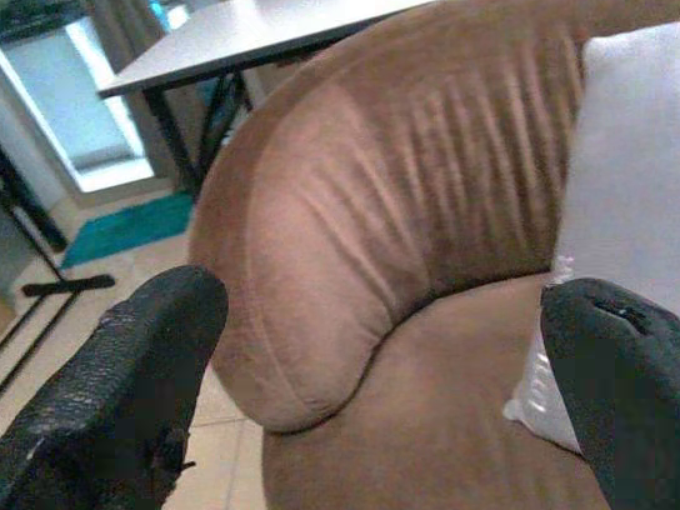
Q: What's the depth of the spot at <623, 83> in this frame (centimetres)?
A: 45.4 cm
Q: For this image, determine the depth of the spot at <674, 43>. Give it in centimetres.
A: 42.6 cm
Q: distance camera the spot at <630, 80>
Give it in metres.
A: 0.449 m
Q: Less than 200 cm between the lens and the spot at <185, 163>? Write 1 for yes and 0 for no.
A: 1
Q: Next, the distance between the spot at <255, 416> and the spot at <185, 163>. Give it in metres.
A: 0.561 m
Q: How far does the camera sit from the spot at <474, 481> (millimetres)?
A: 491 mm
